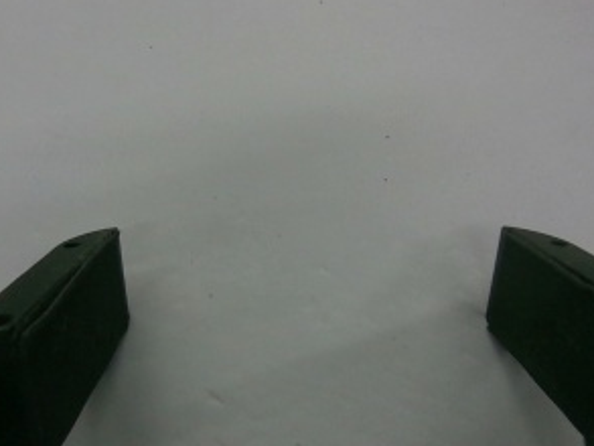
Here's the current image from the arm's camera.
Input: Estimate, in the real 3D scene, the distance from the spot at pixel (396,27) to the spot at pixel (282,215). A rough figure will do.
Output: about 9 cm
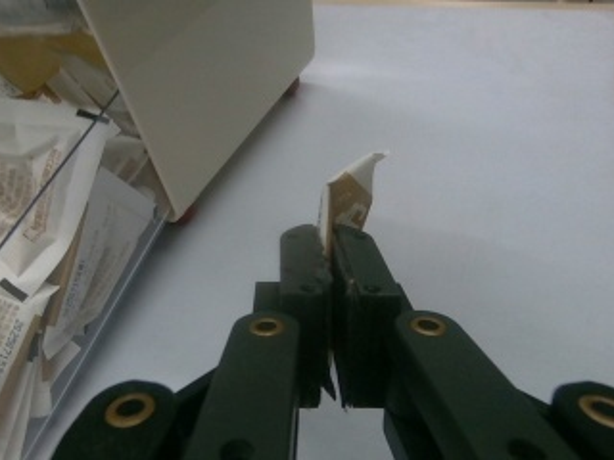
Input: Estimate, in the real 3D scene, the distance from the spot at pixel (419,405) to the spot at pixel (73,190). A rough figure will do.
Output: about 13 cm
